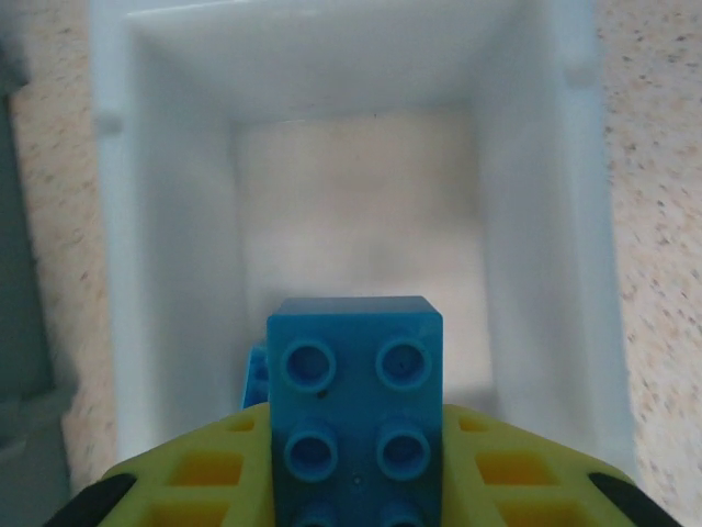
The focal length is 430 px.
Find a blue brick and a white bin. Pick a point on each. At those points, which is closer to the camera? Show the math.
Blue brick: pixel (354, 362), depth ≈ 7.6 cm
White bin: pixel (298, 147), depth ≈ 18.0 cm
Compare the depths: 7.6 < 18.0
Closer: blue brick
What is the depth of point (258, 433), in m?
0.075
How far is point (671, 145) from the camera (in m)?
0.171
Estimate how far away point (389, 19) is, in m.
0.116
